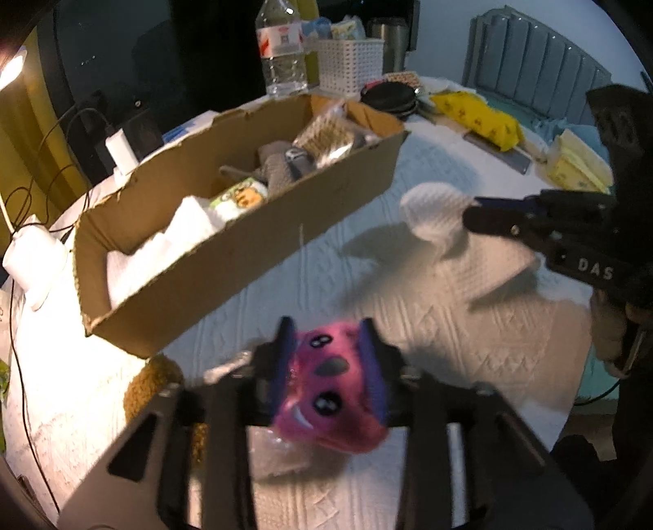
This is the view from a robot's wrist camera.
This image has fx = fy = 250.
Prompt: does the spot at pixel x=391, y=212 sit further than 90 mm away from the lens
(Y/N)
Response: Y

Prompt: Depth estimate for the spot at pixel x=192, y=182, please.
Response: 200 mm

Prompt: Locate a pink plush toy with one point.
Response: x=331, y=387

